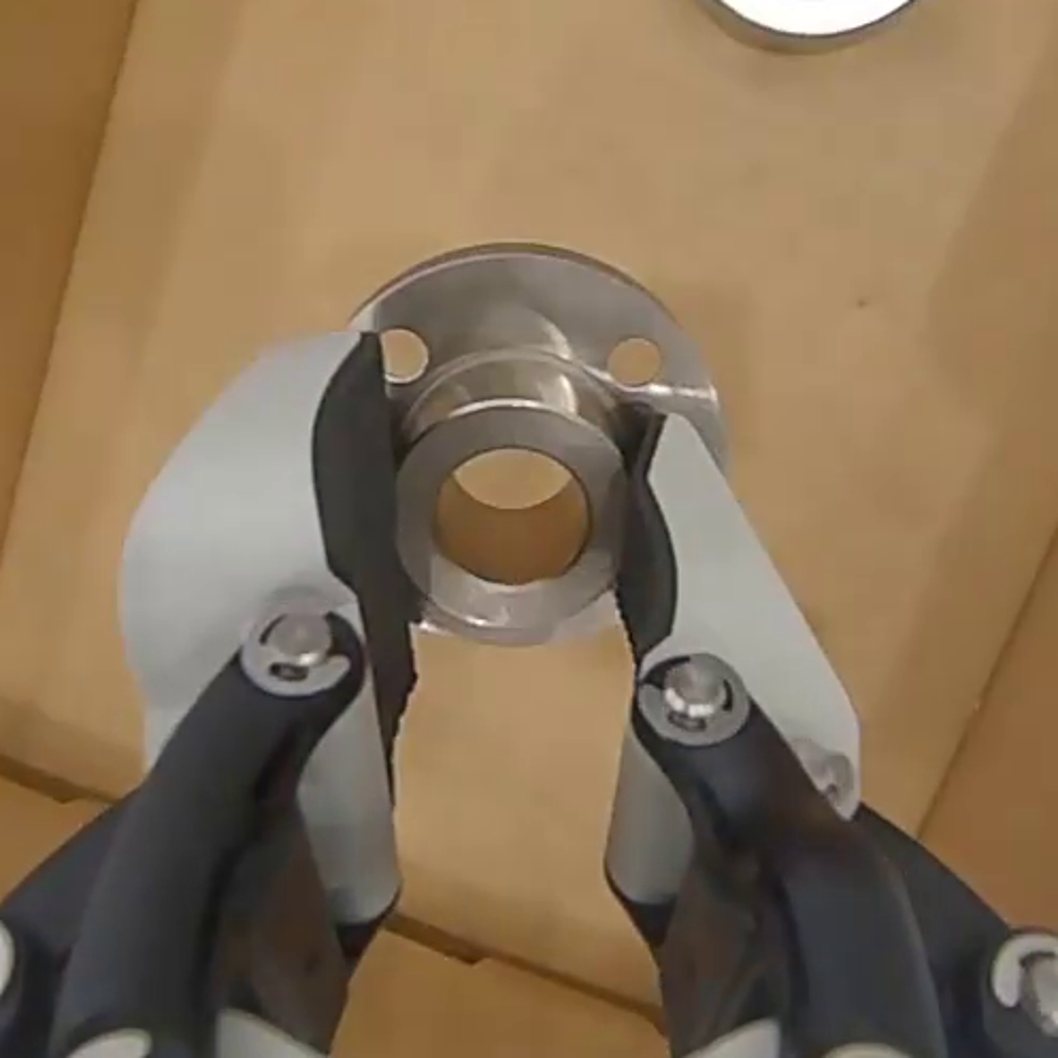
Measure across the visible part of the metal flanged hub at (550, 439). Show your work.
Actual span: about 5.0 cm
Edge pixels: (513, 245), (587, 625)
Span in the image = sqrt((587 - 513)^2 + (625 - 245)^2) = 387 px
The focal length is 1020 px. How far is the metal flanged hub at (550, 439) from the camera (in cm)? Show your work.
Depth = focal length * actual span / span in the image = 1020 * 5.0 / 387 = 13.2 cm
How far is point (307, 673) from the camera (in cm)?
8.9
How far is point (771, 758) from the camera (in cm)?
8.3
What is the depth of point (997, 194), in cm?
18.0
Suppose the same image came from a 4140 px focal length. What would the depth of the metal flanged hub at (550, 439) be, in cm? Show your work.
Depth = focal length * actual span / span in the image = 4140 * 5.0 / 387 = 53.5 cm
